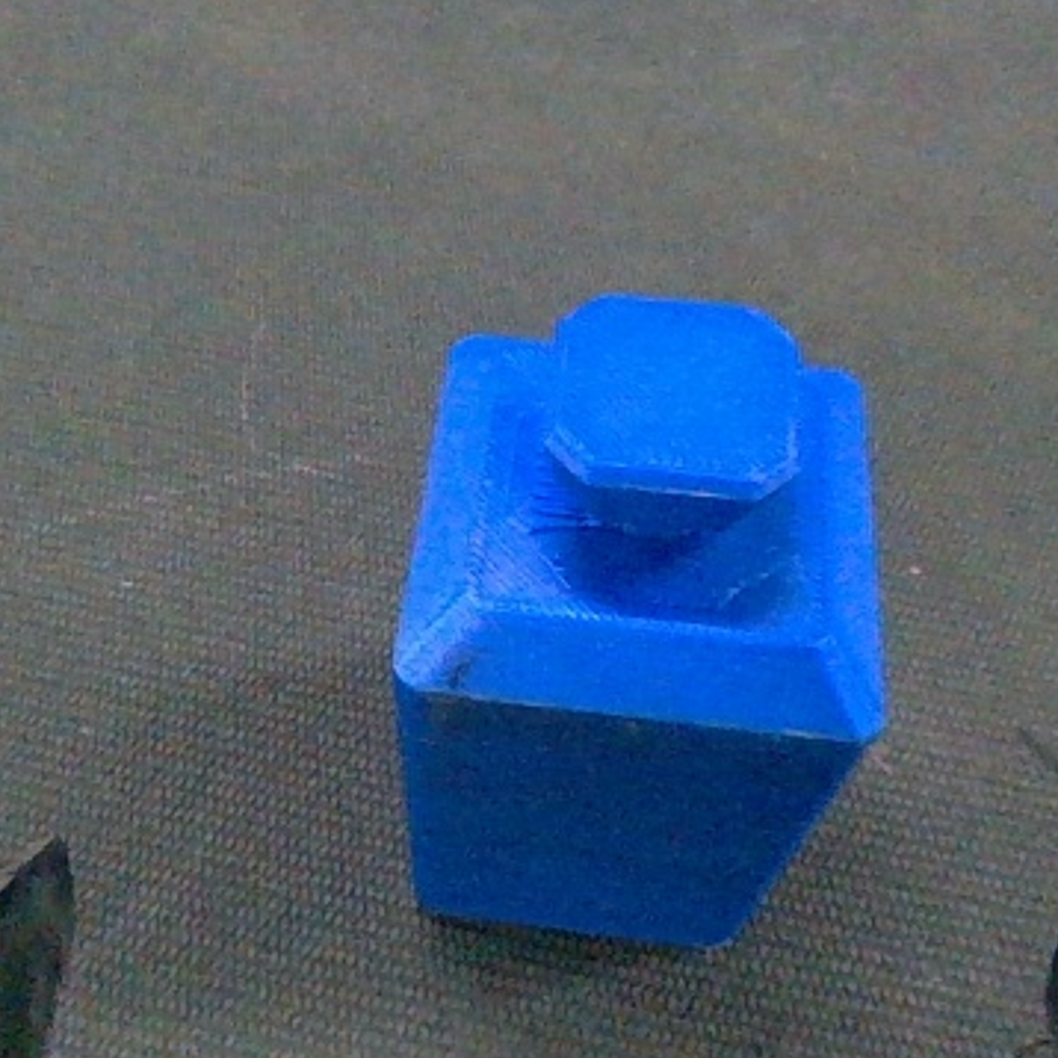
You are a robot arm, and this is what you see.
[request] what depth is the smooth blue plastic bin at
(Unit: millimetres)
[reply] 110 mm
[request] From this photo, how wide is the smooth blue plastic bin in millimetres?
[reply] 44 mm
